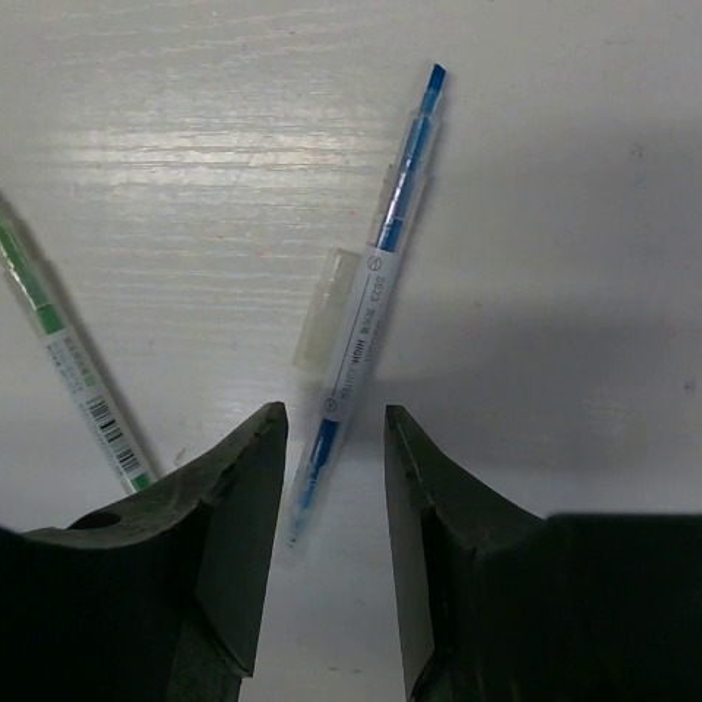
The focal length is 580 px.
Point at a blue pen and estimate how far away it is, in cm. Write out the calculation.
Location: (373, 285)
Opposite edges: (295, 547), (438, 66)
Size in the image = √((438 - 295)² + (547 - 66)²) = 502 px
True size ≈ 13.9 cm
Distance = focal length · true size / size in the image = 580 · 13.9 / 502 = 16.1 cm
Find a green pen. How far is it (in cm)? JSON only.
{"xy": [70, 359], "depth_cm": 16.5}
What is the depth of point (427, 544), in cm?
6.7
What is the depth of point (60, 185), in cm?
15.6
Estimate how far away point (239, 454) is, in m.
0.107
